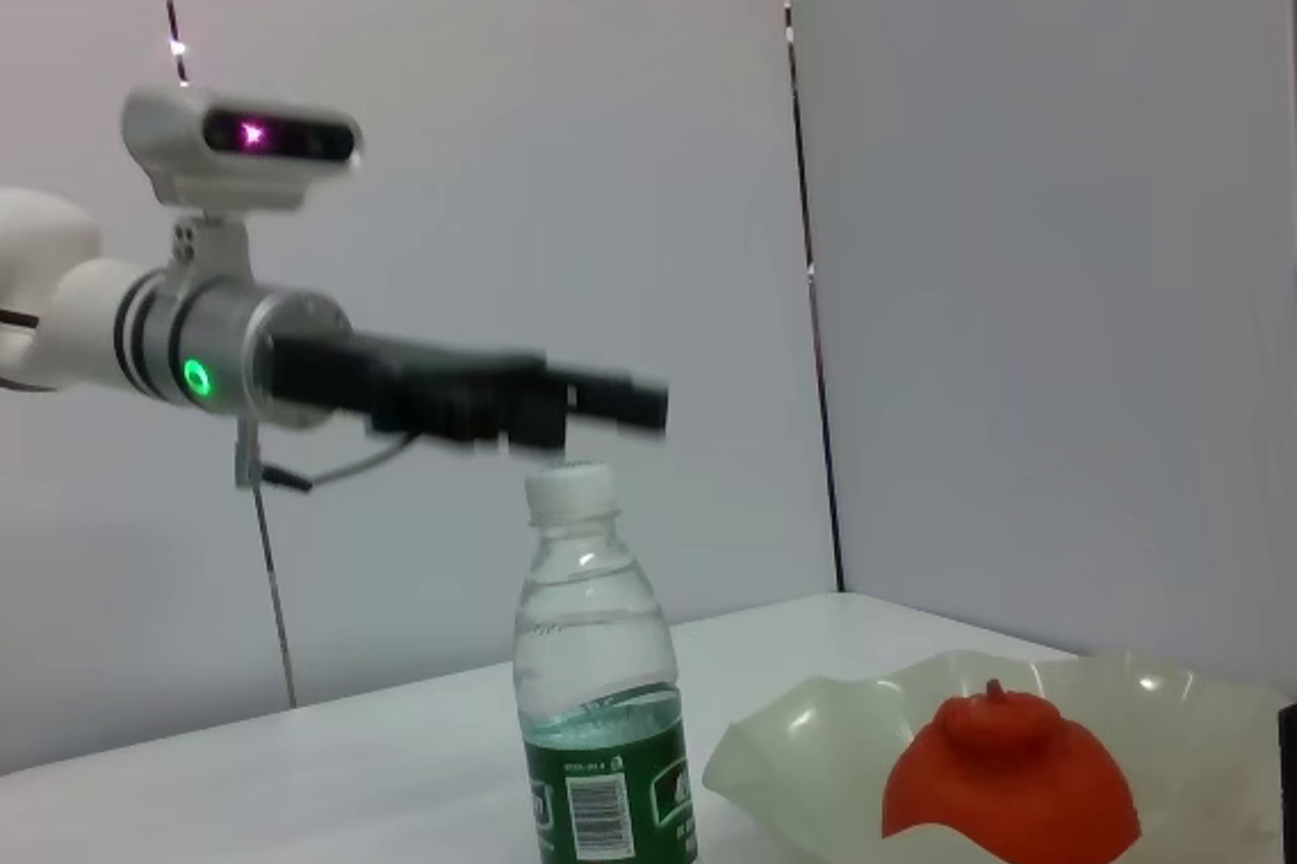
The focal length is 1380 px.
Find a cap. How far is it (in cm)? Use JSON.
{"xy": [575, 491], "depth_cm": 47.8}
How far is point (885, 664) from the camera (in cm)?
83.0
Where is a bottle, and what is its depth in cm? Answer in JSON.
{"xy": [596, 671], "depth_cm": 48.2}
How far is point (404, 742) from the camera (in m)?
0.80
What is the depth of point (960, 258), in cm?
83.0
